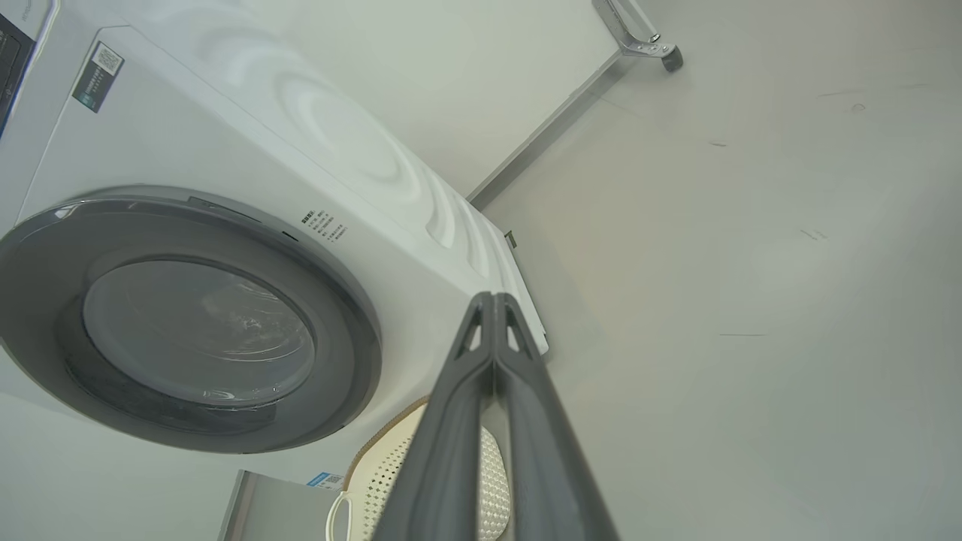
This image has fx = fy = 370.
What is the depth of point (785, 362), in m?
0.41
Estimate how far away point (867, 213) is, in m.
0.43
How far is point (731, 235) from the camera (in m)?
0.54
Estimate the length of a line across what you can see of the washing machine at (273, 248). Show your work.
Real span ≈ 78.1 cm
Opposite edges: (273, 34), (273, 476)
Span in the image = 476 − 34 = 442 px
